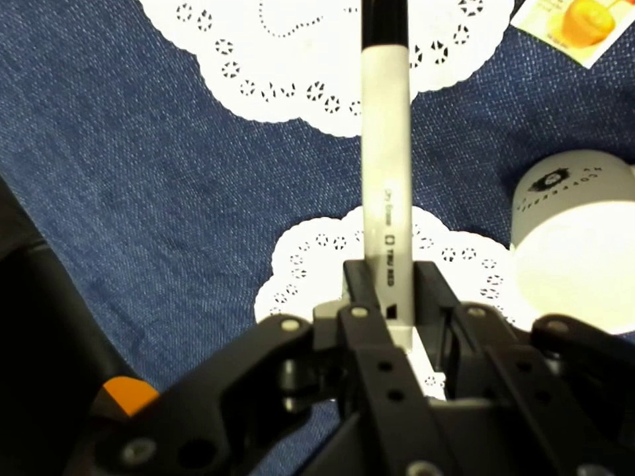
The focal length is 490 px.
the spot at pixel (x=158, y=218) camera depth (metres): 0.436
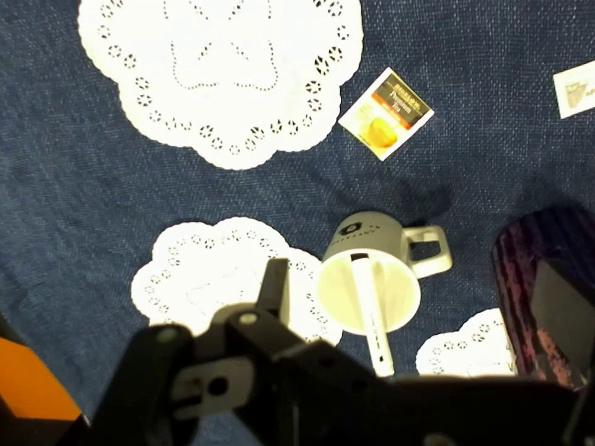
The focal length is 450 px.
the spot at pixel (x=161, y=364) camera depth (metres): 0.099
